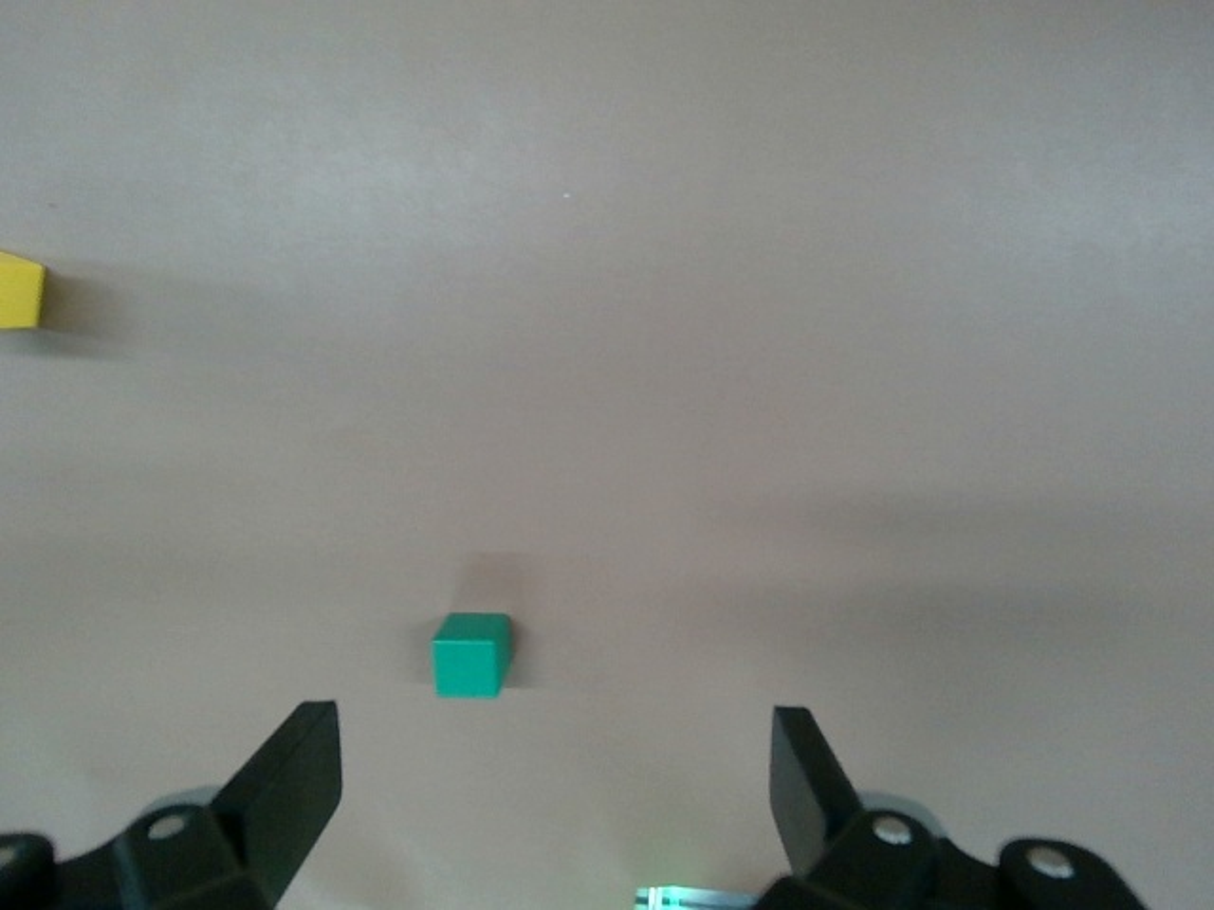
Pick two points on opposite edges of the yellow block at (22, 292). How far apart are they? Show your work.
True span ~ 4.9 cm
Edge pixels: (22, 260), (22, 327)
Span in the image = 327 - 260 = 67 px
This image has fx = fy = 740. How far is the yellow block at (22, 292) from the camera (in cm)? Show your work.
Depth = focal length * true span / span in the image = 740 * 4.9 / 67 = 54.1 cm
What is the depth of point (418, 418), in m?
0.567
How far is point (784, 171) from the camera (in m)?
0.516
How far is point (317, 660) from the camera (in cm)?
61.6
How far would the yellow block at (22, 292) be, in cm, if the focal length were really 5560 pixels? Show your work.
Depth = focal length * true span / span in the image = 5560 * 4.9 / 67 = 406.6 cm
